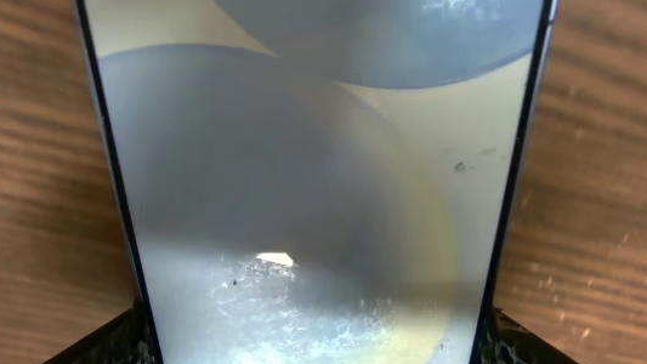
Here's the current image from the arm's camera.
hey which is further back, point (x=392, y=166) or point (x=37, y=357)
Comparing how far point (x=392, y=166) and point (x=37, y=357) are from the camera, the farther is point (x=37, y=357).
Find the distance between point (x=532, y=69) and point (x=37, y=357).
The straight-line distance between point (x=532, y=69) and point (x=37, y=357) is 130 millimetres.
Depth of point (x=182, y=187) from the viewer?
Relative to the camera, point (x=182, y=187) sits at a depth of 74 millimetres.
Ranking point (x=532, y=69) and point (x=450, y=345) by distance from the camera, which comes out farther?
Of the two, point (x=532, y=69) and point (x=450, y=345), the farther is point (x=450, y=345).
